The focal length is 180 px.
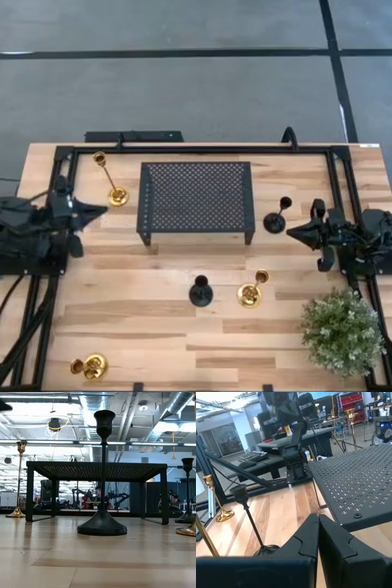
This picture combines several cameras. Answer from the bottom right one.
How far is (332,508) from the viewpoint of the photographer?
0.761 feet

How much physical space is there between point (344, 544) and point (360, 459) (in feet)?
1.203

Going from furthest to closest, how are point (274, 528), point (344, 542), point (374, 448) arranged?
point (274, 528), point (374, 448), point (344, 542)

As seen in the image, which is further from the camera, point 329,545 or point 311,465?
point 311,465

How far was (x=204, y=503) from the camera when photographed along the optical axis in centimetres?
82.8

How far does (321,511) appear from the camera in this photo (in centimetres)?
50.9

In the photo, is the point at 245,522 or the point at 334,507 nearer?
the point at 334,507

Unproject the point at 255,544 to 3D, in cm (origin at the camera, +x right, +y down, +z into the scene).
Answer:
(-9.6, 13.6, 44.7)

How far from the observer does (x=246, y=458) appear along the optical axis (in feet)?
3.994

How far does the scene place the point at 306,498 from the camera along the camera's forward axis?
24.11 inches

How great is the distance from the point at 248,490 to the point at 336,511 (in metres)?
0.657

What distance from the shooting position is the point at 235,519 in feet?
2.022

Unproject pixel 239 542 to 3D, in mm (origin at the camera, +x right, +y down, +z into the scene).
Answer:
(-145, 139, 473)

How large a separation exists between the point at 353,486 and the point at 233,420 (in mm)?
4260

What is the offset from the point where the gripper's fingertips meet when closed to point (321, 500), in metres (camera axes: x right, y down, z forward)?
(0.074, 0.013, 0.458)

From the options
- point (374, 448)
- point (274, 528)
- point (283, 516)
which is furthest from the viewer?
point (283, 516)

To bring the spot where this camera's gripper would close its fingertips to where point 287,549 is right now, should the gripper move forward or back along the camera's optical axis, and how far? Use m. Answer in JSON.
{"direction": "back", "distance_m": 0.045}

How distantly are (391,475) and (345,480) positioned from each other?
71 millimetres

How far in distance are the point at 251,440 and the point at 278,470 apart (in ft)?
10.961

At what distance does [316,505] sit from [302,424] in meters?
0.395

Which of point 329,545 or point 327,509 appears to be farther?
point 327,509

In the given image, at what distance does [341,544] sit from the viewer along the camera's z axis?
66 mm

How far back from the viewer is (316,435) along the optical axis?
114.1cm

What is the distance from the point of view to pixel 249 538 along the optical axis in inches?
18.73

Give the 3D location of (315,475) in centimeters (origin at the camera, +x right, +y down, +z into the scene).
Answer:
(4.5, -3.1, 37.8)

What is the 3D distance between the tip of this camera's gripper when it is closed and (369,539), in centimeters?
28.7

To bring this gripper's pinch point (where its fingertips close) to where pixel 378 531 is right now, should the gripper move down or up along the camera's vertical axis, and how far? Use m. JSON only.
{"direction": "down", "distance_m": 0.068}
